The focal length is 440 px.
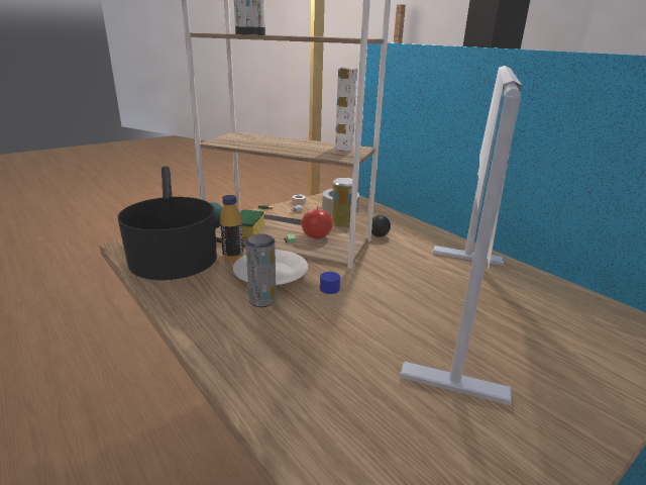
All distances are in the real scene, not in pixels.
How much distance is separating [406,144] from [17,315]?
186.4 centimetres

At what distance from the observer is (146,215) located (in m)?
1.032

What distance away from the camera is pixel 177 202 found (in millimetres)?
1053

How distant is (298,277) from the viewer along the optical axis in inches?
36.06

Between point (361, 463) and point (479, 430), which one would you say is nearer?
point (361, 463)

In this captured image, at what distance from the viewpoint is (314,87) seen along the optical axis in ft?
8.647

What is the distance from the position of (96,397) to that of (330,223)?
3.692 feet

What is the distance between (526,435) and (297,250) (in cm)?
61.4

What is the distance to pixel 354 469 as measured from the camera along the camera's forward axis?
0.535 m

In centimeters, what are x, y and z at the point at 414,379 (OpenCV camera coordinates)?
(13.9, 20.8, 67.0)

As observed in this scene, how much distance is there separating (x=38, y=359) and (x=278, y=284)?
4.542 ft

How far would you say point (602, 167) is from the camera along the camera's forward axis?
93.8 cm

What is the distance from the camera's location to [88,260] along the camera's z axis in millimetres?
2478

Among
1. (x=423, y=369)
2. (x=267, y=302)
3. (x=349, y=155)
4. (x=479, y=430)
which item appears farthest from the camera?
(x=349, y=155)

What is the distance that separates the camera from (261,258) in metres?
0.793

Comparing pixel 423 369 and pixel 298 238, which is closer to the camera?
pixel 423 369

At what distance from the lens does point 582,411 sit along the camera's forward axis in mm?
628

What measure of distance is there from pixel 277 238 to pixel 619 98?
792 millimetres

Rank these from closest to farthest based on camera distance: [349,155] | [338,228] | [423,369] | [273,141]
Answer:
1. [423,369]
2. [349,155]
3. [273,141]
4. [338,228]

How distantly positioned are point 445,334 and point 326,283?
248mm

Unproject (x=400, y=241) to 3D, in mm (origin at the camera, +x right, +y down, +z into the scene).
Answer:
(198, -1, 1128)

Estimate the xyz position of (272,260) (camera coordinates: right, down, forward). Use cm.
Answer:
(-9.3, 3.2, 80.7)
